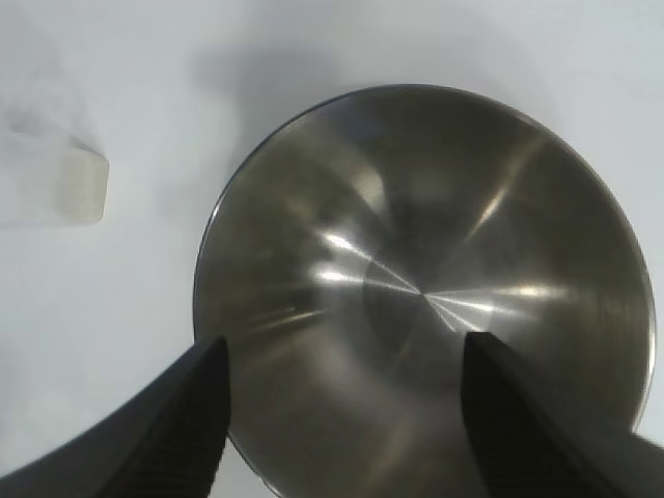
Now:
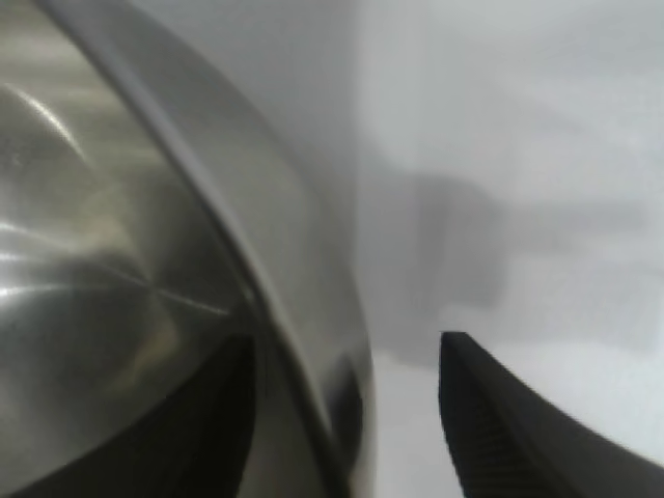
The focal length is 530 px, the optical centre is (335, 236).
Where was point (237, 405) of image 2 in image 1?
on the gripper
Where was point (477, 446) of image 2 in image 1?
on the gripper
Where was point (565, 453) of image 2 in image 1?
on the gripper
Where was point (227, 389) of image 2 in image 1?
on the gripper
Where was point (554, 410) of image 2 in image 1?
on the gripper
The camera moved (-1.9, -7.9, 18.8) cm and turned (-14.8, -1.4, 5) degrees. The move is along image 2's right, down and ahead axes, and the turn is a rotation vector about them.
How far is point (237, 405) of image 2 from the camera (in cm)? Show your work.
Same point in image 1: it moves with the camera, so can't triangulate
Depth ≈ 10.3 cm
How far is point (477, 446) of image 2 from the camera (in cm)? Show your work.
Same point in image 1: it moves with the camera, so can't triangulate
Depth ≈ 9.5 cm
